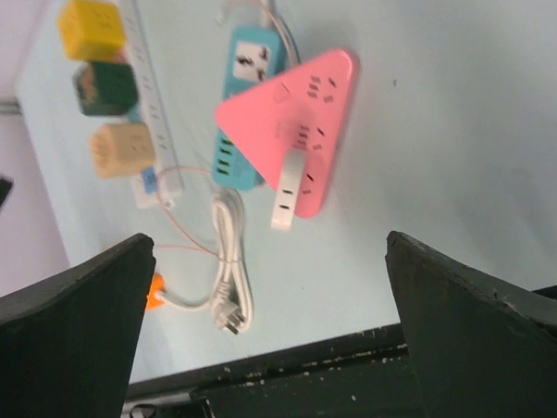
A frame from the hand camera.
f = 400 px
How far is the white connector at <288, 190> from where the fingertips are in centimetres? About 16 centimetres.
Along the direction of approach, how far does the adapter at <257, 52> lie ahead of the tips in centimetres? 26 centimetres forward.
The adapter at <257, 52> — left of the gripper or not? yes
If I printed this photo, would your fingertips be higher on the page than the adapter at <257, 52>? No.
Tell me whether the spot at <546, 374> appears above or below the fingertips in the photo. Below.
